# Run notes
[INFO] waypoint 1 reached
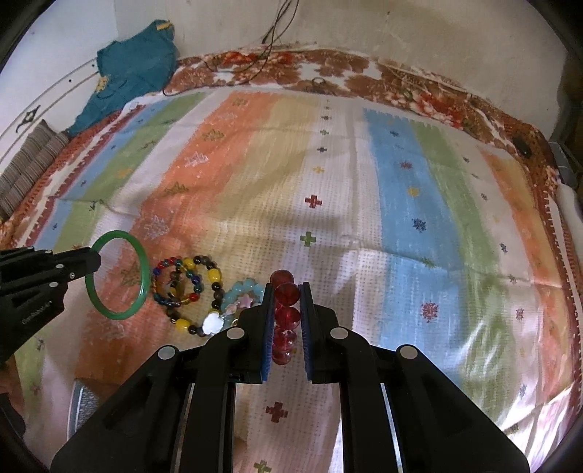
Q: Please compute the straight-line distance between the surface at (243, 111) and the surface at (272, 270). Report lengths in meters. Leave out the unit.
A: 0.349
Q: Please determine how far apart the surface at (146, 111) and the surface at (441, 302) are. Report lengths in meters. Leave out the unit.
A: 0.749
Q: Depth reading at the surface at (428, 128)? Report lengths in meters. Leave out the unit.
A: 0.414
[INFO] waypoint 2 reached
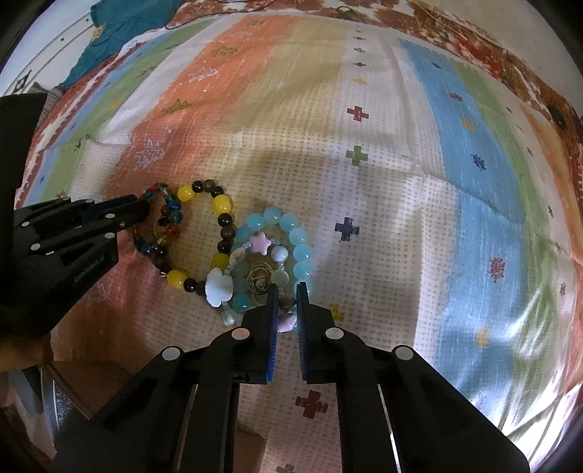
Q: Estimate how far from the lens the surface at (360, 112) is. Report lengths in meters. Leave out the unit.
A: 0.172
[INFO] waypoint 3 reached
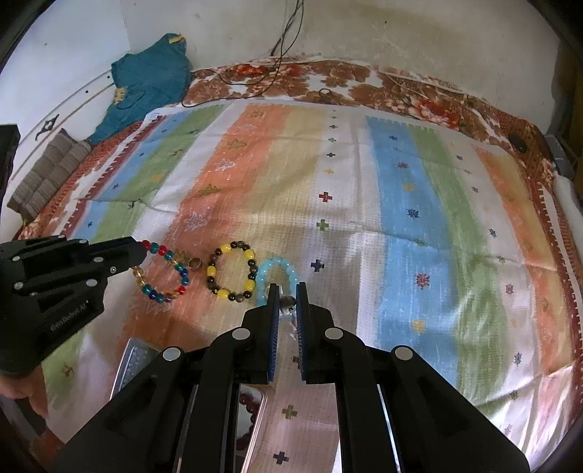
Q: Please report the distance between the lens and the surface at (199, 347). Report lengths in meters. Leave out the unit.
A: 0.216
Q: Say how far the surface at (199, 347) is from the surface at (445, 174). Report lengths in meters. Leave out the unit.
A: 0.515
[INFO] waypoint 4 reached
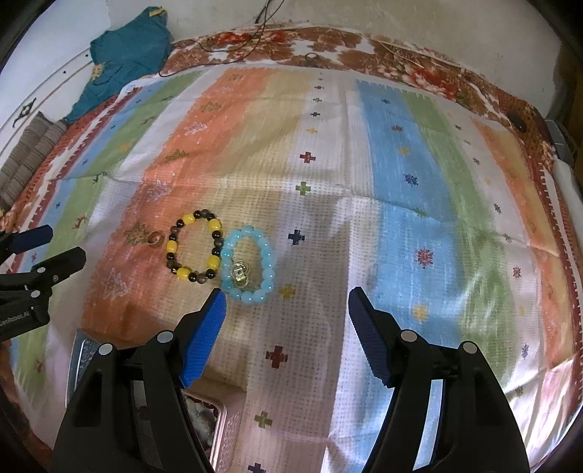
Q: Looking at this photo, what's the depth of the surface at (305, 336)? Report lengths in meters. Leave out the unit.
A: 0.171
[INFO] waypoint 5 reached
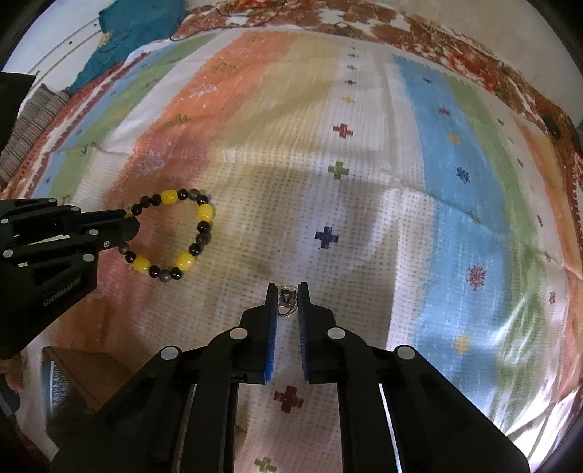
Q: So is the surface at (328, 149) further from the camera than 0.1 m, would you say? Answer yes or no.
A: Yes
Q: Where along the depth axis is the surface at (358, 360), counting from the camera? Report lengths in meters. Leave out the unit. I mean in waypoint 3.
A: 0.062
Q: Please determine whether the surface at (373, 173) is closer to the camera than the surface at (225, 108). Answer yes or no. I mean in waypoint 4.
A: Yes
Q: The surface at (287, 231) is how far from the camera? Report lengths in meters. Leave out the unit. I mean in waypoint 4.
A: 0.222
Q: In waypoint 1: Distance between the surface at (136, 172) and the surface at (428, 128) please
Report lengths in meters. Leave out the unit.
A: 0.615
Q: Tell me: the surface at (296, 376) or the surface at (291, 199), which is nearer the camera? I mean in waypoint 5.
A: surface at (296, 376)
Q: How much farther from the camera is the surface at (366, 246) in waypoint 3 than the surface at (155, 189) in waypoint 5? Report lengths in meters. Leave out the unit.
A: 0.094
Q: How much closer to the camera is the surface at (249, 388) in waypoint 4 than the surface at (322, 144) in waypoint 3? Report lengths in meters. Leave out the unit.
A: 0.257
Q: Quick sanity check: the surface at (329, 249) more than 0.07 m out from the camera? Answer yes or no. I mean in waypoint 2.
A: Yes
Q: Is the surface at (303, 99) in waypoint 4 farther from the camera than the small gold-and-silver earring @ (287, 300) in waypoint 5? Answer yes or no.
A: Yes
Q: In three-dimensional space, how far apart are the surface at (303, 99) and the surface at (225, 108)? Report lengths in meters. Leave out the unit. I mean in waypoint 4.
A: 0.140
